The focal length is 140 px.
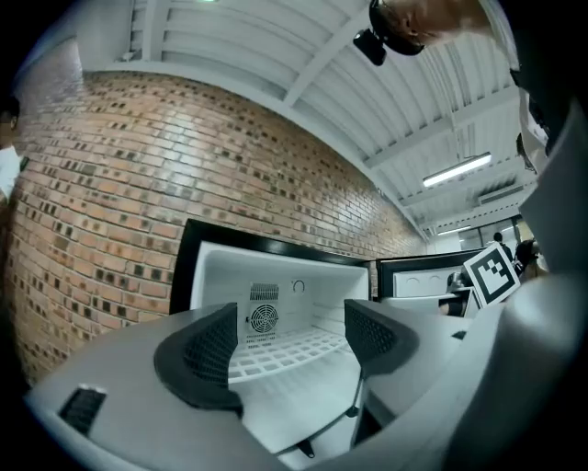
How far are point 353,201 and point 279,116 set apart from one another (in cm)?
110.6

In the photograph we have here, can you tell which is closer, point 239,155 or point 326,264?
point 326,264

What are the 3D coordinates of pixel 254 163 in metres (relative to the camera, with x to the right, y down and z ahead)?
(-0.233, -0.430, 0.789)

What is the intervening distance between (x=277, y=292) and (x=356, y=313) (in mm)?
368

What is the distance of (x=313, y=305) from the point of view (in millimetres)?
452

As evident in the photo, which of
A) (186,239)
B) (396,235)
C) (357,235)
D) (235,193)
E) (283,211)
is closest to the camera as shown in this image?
(186,239)

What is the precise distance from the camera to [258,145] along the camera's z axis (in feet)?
2.762

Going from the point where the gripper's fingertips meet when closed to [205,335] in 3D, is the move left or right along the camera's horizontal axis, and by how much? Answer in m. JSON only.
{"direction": "left", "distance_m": 0.048}

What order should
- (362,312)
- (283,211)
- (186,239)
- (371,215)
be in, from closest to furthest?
(362,312) < (186,239) < (283,211) < (371,215)

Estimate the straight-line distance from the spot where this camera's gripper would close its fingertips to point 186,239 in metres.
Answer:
0.135

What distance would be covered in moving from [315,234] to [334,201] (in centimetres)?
41.9

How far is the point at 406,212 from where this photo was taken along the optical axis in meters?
2.880

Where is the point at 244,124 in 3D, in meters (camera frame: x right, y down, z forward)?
(-0.335, -0.773, 0.816)

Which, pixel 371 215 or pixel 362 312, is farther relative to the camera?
pixel 371 215

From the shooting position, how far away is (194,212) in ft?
1.812

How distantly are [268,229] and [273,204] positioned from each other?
15.8 centimetres

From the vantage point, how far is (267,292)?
0.391m

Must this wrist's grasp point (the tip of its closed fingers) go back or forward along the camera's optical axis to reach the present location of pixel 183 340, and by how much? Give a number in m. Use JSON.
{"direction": "back", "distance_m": 0.073}

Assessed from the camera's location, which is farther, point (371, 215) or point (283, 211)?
point (371, 215)

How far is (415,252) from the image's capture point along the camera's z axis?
9.049 feet

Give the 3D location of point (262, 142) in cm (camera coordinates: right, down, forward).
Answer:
(-20.8, -63.9, 86.6)

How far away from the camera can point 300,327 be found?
416 mm

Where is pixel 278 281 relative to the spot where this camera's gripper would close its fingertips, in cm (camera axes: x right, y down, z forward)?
(-4.9, 10.0, 31.0)

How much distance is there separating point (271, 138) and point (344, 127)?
1.308m

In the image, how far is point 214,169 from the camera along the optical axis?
0.643 metres

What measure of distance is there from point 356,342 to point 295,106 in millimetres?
1946

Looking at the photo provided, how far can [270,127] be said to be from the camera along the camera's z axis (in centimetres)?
94.9
